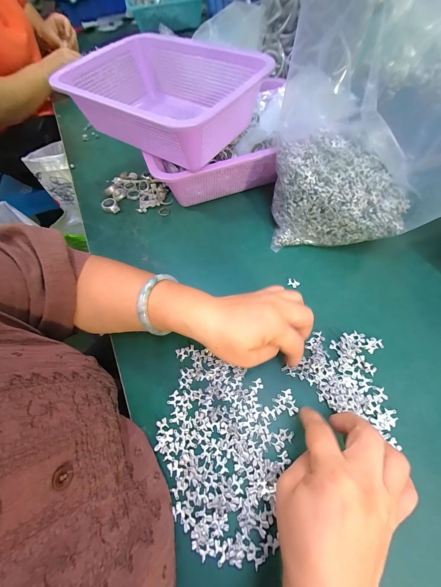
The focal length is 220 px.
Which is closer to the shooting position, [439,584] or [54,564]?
[54,564]

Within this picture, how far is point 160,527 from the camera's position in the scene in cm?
17.3

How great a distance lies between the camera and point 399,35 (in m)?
0.434

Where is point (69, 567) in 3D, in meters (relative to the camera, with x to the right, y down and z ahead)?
(-0.088, 0.160, 0.127)

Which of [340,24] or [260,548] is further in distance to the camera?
[340,24]

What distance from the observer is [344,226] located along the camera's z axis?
28.1 centimetres

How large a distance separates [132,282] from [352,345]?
0.867 ft

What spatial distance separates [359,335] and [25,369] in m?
0.331

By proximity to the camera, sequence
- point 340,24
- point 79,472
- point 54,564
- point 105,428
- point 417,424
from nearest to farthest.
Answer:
point 54,564, point 79,472, point 105,428, point 417,424, point 340,24

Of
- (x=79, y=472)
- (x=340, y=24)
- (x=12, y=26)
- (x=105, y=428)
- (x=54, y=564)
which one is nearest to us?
(x=54, y=564)

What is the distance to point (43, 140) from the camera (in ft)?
2.187

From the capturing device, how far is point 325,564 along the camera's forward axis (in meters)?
0.132

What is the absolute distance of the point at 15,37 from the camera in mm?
504

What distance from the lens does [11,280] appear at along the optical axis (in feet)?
0.645

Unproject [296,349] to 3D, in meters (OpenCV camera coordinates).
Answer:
(0.072, 0.053, 0.206)

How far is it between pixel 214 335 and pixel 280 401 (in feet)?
0.373

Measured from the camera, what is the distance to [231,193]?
1.275ft

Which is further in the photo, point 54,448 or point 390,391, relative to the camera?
point 390,391

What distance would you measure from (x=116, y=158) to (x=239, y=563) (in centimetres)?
63.3

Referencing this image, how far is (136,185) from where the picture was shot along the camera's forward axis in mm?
412

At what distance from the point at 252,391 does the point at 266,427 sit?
0.120 ft

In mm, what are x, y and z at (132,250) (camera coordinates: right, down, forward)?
(-139, -68, 344)

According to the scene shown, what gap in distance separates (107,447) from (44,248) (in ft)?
0.633
